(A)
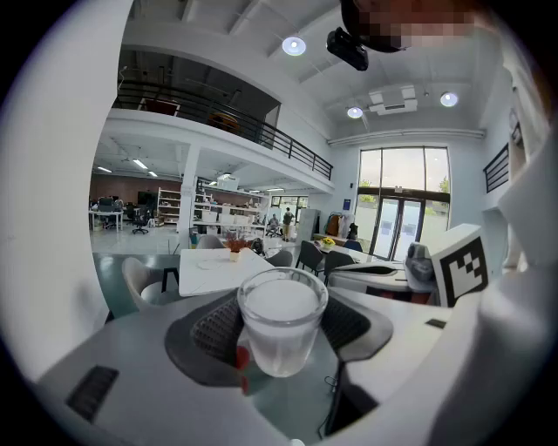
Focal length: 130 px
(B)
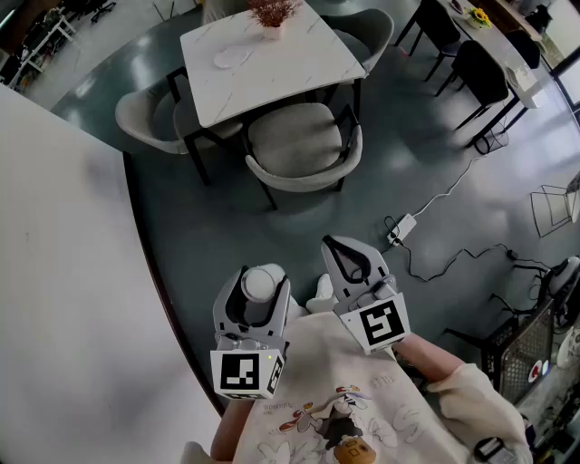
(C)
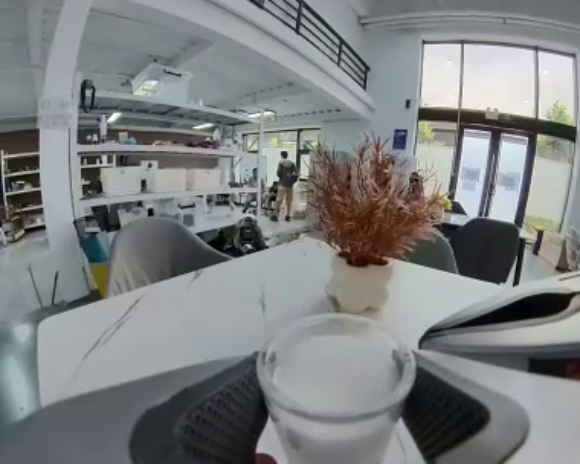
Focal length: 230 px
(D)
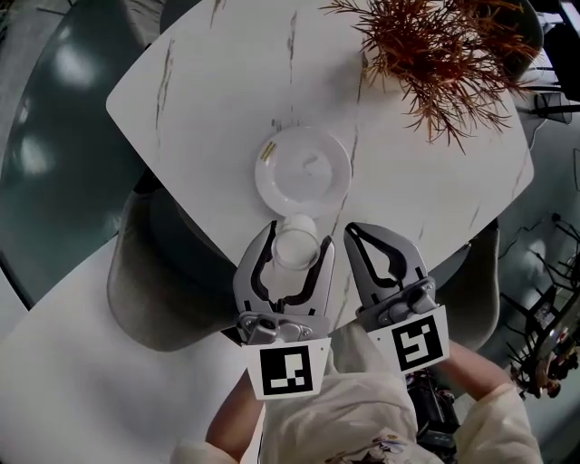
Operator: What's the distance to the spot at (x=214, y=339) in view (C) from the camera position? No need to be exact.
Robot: ~0.3 m
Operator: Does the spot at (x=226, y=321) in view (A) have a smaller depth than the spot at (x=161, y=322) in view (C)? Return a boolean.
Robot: true
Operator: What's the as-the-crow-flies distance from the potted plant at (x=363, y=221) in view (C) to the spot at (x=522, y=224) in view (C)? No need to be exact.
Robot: ~4.8 m
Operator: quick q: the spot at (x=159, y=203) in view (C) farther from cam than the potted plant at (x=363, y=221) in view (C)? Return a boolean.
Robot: true
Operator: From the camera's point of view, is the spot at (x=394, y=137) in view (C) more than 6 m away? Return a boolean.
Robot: false
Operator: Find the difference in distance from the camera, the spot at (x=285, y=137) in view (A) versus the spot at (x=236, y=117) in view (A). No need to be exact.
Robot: ~0.9 m
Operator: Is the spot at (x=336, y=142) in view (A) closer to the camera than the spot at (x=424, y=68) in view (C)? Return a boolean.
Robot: false
